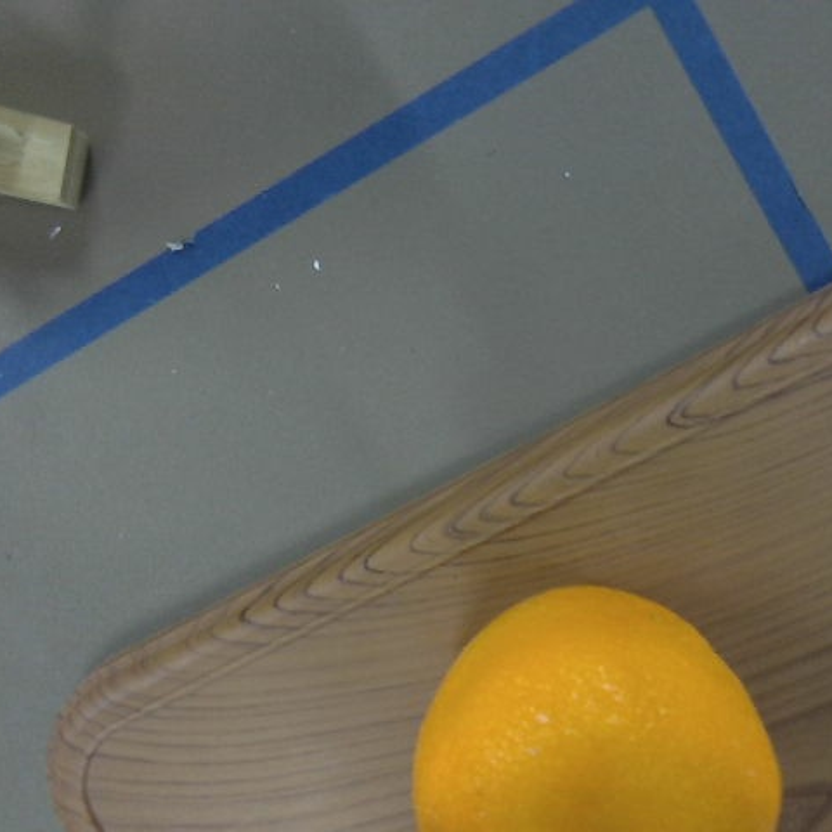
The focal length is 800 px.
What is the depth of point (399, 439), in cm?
20.6
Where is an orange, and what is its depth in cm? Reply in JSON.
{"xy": [595, 716], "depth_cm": 14.5}
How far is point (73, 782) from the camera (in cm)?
20.3
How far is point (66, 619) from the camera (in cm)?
21.3
